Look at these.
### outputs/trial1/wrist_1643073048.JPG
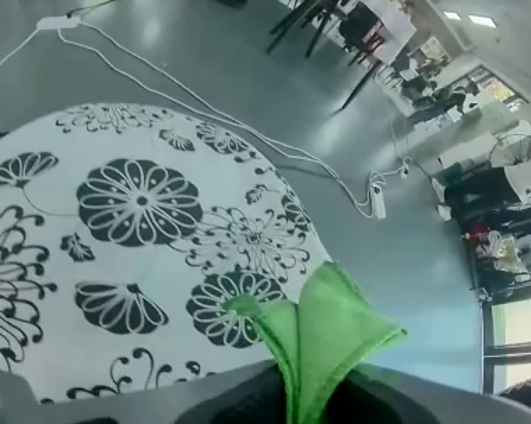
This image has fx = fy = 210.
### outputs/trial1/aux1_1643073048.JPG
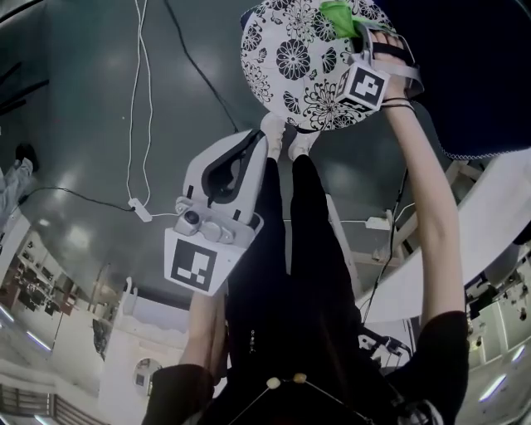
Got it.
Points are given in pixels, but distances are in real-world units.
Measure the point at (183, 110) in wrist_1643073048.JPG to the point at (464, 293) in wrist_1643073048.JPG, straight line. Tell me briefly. 2694 mm
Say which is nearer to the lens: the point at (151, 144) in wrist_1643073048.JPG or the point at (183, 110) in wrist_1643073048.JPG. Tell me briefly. The closer one is the point at (151, 144) in wrist_1643073048.JPG.
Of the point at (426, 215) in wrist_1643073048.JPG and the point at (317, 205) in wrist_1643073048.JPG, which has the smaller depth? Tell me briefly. Should be the point at (317, 205) in wrist_1643073048.JPG.
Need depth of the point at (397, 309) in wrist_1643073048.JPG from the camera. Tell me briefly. Somewhere near 879 mm.
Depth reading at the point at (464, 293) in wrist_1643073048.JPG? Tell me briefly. The depth is 1452 mm.
